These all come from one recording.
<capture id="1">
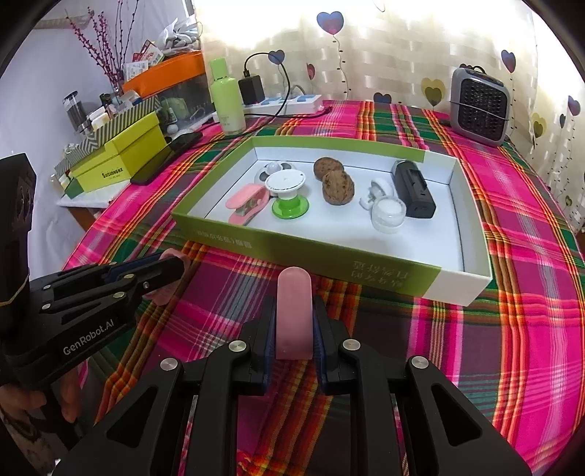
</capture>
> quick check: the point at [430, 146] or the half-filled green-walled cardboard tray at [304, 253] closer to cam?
The half-filled green-walled cardboard tray at [304, 253]
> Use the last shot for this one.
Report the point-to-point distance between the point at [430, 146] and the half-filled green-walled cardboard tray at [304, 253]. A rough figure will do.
0.27 m
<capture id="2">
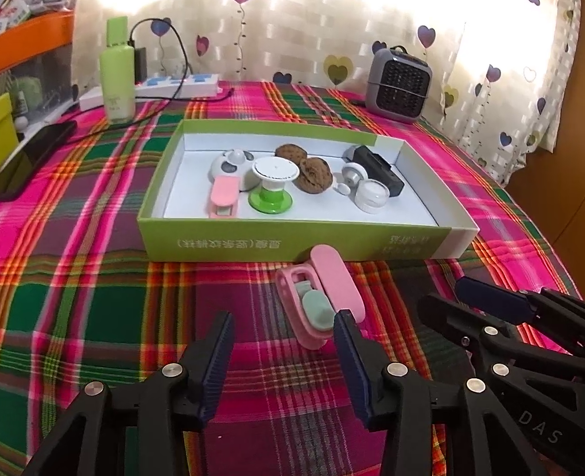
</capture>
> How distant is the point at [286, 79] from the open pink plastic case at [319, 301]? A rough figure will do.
0.53 m
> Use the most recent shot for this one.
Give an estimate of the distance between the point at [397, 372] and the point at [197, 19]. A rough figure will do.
0.62 m
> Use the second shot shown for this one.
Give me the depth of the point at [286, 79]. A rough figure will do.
0.52 m
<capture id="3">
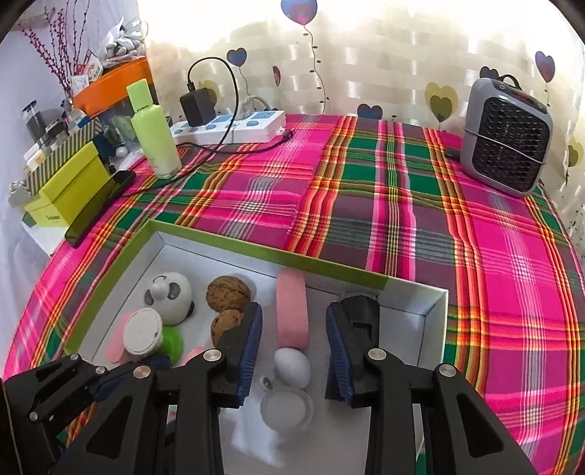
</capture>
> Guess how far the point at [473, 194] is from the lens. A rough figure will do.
0.21 m
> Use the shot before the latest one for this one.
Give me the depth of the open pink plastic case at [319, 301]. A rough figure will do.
0.13 m
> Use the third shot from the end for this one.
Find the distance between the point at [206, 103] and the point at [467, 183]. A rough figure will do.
0.66 m
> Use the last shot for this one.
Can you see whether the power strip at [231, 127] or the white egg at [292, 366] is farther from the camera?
The power strip
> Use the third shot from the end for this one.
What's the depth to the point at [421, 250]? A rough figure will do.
0.15 m
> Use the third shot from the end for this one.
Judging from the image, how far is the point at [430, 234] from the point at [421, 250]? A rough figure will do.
0.02 m
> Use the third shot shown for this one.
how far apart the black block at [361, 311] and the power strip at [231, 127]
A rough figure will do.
0.32 m
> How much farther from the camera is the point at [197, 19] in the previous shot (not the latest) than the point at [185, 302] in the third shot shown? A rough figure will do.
0.24 m
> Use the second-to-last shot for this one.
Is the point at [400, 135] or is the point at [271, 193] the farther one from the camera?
The point at [400, 135]
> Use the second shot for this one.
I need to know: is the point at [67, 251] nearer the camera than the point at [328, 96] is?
Yes
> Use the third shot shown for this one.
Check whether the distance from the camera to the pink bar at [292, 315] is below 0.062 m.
No
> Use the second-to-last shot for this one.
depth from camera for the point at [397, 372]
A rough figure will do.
0.07 m
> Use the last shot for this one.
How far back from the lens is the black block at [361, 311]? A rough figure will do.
0.13 m
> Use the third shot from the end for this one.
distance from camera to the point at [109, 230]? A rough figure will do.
0.25 m
